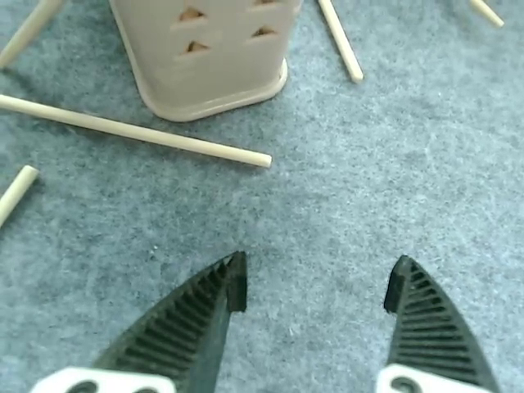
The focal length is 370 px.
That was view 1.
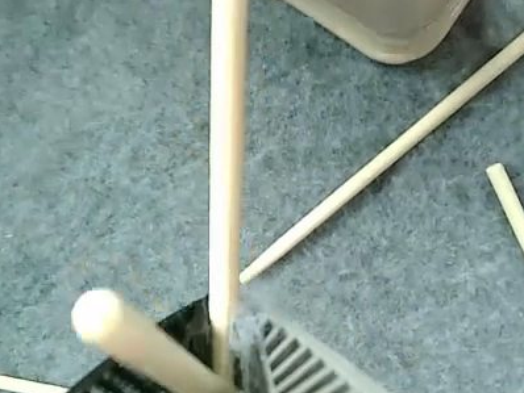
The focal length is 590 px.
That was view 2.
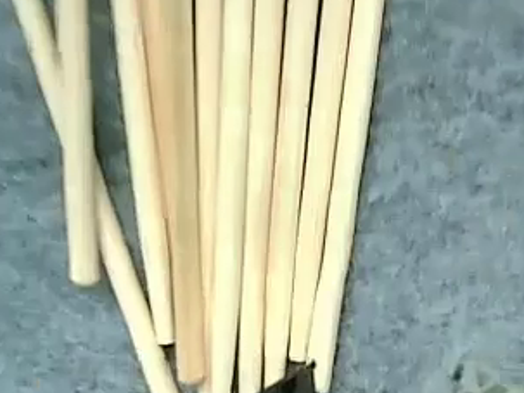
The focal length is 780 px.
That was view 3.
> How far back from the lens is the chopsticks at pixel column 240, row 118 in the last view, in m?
0.157 m
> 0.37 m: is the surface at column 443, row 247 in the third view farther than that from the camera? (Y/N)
N
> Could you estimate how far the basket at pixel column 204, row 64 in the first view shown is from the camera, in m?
0.142 m
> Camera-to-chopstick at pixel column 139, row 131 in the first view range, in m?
0.165 m
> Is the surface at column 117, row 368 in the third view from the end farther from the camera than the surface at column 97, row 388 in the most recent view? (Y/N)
N
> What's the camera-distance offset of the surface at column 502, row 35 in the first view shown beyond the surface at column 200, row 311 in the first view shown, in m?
0.120 m
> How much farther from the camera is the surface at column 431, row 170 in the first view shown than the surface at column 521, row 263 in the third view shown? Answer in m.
0.037 m
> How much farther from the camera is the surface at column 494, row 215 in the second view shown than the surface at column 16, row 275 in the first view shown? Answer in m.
0.067 m
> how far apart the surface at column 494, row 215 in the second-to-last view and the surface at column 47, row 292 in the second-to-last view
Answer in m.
0.178 m
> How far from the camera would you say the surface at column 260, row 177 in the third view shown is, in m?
0.158 m
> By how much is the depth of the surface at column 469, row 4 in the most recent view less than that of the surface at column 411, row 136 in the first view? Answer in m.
0.046 m
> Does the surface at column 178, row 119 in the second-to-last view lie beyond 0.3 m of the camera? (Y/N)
N
